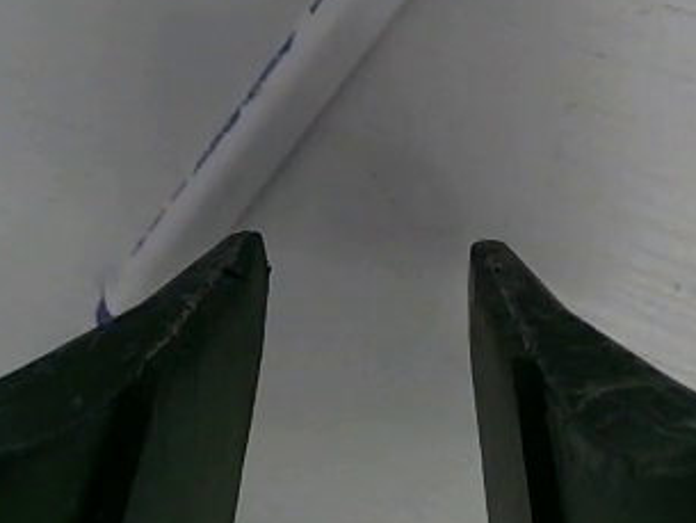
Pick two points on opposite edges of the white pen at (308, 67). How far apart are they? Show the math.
Actual size ≈ 1.3 cm
Opposite edges: (279, 47), (337, 88)
Size in pixels = √((337 − 279)² + (88 − 47)²) = 71 px
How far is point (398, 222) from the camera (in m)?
0.171
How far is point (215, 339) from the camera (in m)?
0.111
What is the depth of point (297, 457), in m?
0.190
